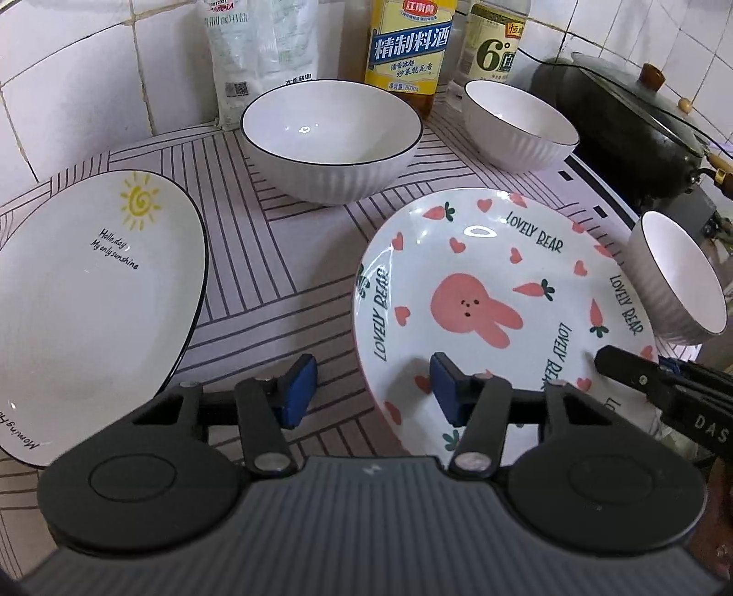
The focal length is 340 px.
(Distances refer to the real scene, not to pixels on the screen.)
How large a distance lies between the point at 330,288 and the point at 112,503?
6.73 inches

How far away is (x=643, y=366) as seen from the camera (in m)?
0.14

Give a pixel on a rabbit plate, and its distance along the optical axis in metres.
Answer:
[495,298], 0.208 metres

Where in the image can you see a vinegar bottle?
(495, 46)

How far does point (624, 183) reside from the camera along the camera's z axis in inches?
14.08

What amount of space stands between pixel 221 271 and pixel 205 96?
21.1 centimetres

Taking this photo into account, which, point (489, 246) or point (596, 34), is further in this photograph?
point (596, 34)

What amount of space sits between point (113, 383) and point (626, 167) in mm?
554

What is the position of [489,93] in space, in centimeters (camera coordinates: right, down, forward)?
(12.5, -20.0, 30.2)

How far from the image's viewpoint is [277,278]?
0.668 feet

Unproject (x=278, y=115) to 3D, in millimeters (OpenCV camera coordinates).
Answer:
(-66, -125, 224)

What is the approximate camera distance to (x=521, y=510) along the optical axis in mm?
46

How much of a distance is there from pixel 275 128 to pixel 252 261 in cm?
10.0

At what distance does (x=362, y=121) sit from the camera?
248mm

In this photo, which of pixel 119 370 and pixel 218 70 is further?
pixel 218 70

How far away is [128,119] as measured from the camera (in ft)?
0.82

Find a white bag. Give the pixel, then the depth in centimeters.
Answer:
(261, 55), 22.9 centimeters

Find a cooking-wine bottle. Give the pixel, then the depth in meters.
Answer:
[408, 46], 0.257 meters

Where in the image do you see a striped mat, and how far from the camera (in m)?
(275, 257), 0.212 m

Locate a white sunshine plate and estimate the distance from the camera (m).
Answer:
[87,298], 0.174 m

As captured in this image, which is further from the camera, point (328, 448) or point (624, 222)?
point (624, 222)

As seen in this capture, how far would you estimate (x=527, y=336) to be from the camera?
0.640 feet

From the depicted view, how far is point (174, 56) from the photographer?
0.746 ft
